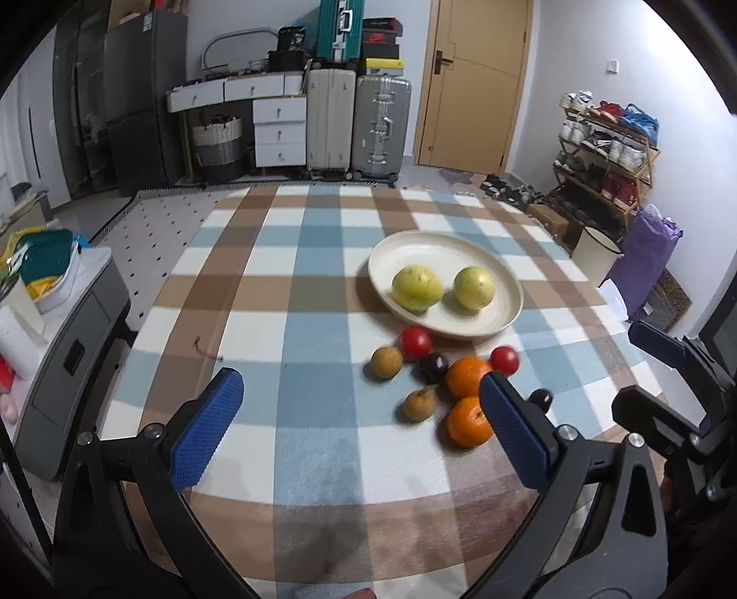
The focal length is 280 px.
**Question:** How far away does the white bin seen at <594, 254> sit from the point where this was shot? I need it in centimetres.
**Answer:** 123.5 centimeters.

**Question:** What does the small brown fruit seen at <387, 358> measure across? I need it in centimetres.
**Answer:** 3.4 centimeters.

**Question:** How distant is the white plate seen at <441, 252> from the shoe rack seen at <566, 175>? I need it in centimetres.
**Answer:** 208.5 centimeters.

